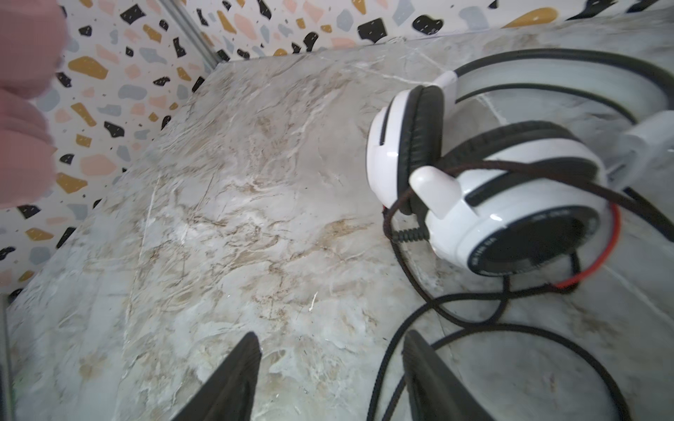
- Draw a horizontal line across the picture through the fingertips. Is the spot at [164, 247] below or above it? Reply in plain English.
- In the picture, the spot at [164, 247] is above the fingertips.
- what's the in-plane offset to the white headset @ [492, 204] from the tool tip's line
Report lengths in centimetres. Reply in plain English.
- About 8.5 centimetres to the right and 3.4 centimetres up.
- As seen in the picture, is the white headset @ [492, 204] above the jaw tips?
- Yes.
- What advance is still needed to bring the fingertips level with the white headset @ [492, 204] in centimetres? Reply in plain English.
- It's 4.8 centimetres.
